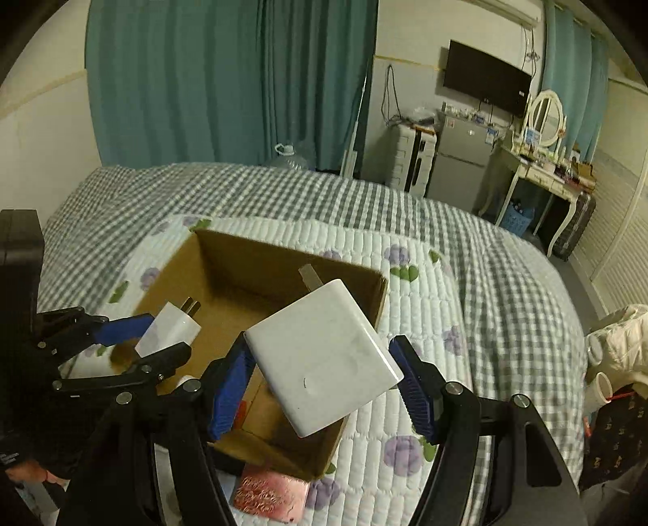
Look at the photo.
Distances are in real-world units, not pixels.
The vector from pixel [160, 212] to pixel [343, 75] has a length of 77 inches.
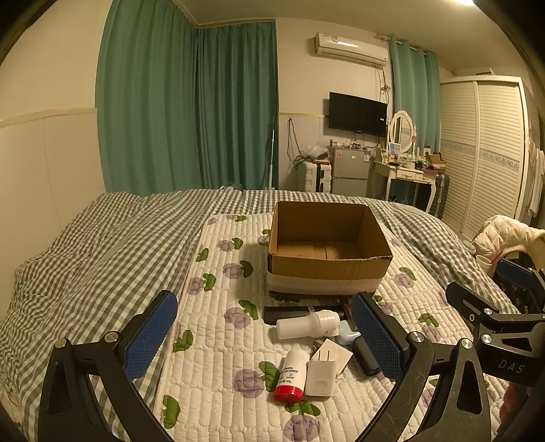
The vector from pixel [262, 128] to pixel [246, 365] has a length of 94 inches.
